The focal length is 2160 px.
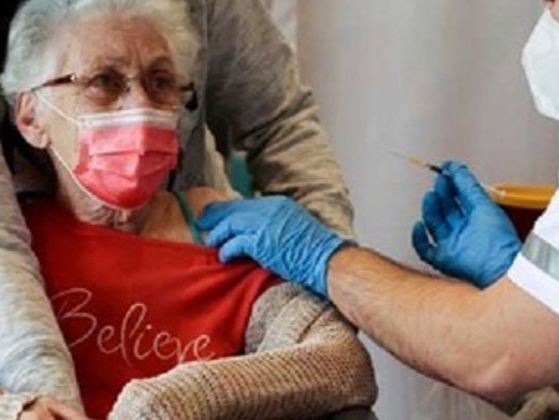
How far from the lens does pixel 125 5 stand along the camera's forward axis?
244 centimetres

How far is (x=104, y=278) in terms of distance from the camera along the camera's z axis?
2474 millimetres

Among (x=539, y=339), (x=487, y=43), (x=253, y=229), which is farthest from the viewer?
(x=487, y=43)

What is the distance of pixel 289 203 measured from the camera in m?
2.42

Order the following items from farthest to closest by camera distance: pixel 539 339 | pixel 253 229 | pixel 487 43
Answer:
pixel 487 43 > pixel 253 229 > pixel 539 339

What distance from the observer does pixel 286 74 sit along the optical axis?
105 inches

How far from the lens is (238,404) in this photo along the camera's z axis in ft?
7.39

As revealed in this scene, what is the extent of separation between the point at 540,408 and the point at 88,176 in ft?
2.08

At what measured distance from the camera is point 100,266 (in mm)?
2481

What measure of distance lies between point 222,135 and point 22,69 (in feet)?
2.40

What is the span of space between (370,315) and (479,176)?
1065 millimetres

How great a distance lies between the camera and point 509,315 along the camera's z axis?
2.06 m

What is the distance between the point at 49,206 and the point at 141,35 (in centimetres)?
24

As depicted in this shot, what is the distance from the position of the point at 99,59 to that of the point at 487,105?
1.04 meters

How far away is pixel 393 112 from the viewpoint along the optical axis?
3.32 metres

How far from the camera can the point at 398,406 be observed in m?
3.37

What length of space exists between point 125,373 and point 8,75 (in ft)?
1.19

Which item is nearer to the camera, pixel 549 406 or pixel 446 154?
pixel 549 406

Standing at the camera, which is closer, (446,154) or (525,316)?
(525,316)

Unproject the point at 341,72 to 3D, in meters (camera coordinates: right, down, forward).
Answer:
(0.10, -0.21, 3.34)

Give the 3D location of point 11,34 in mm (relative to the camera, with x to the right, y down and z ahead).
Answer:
(-303, -198, 2455)

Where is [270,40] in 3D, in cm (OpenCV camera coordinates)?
(-1, -21, 265)
